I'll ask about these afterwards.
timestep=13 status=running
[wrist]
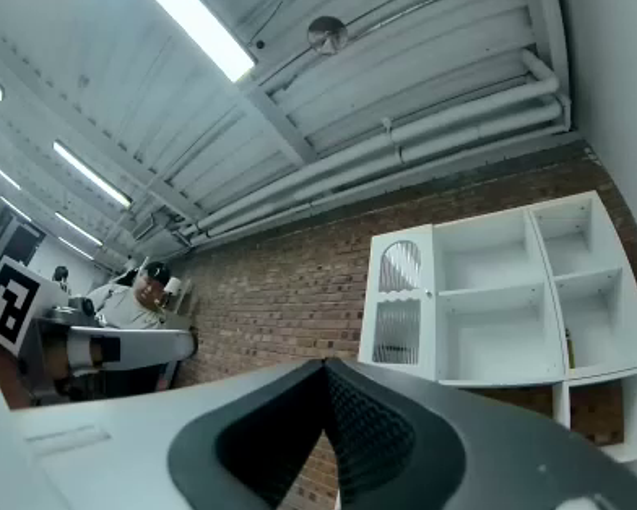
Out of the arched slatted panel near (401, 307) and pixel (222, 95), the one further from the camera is pixel (222, 95).
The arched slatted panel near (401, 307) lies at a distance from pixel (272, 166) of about one hundred eighty-four centimetres.
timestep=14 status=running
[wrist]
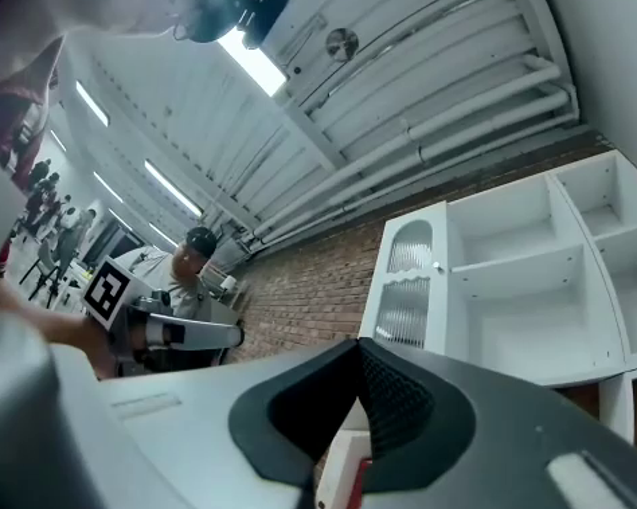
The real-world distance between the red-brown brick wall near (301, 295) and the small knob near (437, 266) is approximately one hundred thirty-four centimetres.
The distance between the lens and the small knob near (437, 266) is fifty-six centimetres.
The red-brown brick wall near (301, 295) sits one hundred seventy-five centimetres from the camera.
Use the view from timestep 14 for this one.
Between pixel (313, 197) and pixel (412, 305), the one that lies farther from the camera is pixel (313, 197).
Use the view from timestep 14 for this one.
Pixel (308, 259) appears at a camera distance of two hundred eight centimetres.
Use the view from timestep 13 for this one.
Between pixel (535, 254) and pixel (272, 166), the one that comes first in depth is pixel (535, 254).
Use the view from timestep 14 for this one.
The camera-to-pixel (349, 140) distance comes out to one hundred sixty-six centimetres.
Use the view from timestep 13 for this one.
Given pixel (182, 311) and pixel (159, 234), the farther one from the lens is pixel (159, 234).
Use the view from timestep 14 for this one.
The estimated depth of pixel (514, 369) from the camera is thirty-nine centimetres.
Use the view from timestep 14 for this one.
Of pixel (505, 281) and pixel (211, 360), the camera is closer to pixel (211, 360).
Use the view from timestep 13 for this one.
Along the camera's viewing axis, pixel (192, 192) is two hundred eighty-seven centimetres out.
